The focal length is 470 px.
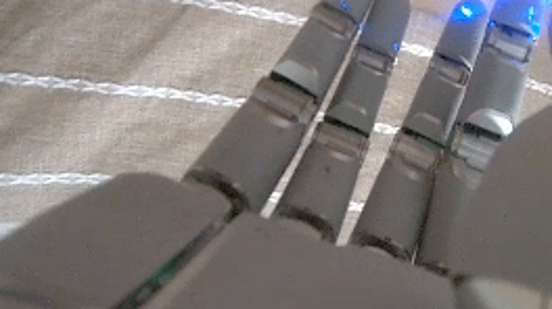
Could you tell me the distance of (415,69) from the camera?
1.982 feet

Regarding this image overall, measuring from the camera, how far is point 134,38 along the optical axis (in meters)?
0.609

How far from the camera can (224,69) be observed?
61.5cm

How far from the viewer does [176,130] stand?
632mm

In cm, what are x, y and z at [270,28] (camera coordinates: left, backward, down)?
(0.2, -60.3, -14.6)

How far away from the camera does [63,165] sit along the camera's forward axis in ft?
2.110

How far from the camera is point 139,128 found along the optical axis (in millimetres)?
632

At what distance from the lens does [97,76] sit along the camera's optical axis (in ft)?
2.029

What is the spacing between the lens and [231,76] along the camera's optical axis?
2.023ft

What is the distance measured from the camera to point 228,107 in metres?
0.624

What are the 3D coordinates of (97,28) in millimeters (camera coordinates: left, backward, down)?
(190, -608, -134)
